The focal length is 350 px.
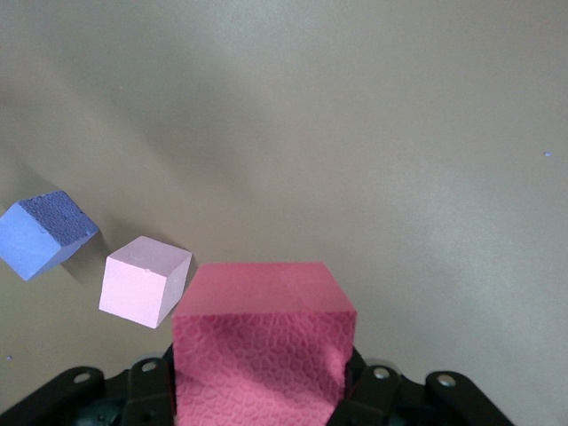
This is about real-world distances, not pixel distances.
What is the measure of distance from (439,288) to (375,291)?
2.57 inches

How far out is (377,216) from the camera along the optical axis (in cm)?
34.2

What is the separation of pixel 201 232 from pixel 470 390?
304mm

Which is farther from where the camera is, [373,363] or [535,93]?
[535,93]

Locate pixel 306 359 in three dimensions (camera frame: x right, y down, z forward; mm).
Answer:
(6, 46, 110)

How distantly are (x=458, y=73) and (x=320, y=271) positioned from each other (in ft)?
0.82

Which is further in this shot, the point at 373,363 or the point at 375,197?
the point at 375,197

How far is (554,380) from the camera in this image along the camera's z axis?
0.37 m

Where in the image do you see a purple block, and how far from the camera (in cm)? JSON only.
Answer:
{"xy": [45, 232], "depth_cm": 32.2}

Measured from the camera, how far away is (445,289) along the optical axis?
355mm

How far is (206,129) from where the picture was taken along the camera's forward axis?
33.6 cm

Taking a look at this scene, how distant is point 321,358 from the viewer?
0.11 meters

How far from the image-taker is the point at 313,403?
0.372 ft

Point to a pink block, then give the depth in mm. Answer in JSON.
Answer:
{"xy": [142, 282], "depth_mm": 318}

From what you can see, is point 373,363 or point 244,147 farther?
point 244,147

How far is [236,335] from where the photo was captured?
10.6cm

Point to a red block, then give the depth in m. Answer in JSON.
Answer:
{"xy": [262, 341], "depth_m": 0.107}

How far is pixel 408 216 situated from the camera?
1.110ft

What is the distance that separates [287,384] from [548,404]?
42.2cm

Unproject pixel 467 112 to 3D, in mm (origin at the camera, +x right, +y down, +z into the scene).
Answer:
(162, -94, 307)
